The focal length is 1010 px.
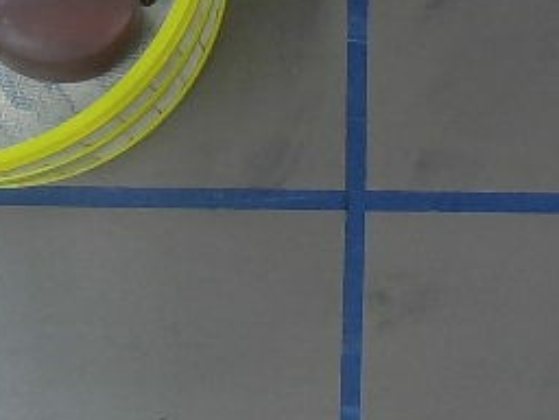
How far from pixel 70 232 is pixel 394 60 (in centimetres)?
17.7

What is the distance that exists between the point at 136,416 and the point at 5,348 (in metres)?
0.07

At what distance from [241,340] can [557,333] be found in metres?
0.16

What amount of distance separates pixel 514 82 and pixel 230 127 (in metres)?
0.14

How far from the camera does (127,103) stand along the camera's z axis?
0.37 metres

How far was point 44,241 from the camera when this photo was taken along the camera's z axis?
1.608 ft

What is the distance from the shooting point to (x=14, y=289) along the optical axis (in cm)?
49.0

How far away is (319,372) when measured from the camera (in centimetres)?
49.4

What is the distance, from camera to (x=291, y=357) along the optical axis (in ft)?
1.62

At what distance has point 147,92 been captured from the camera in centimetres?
39.4

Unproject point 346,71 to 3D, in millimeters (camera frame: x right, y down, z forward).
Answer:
(32, -67, 492)

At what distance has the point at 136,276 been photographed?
0.49m

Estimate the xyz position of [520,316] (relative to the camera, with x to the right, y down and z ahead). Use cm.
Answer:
(11.9, 5.2, 49.5)

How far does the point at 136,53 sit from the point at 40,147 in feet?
0.20

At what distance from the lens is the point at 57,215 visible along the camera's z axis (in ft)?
1.61

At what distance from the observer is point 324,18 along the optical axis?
49.1 cm

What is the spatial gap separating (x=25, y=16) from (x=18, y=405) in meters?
0.20

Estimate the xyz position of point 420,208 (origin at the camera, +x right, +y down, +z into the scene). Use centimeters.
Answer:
(6.9, 0.0, 49.3)
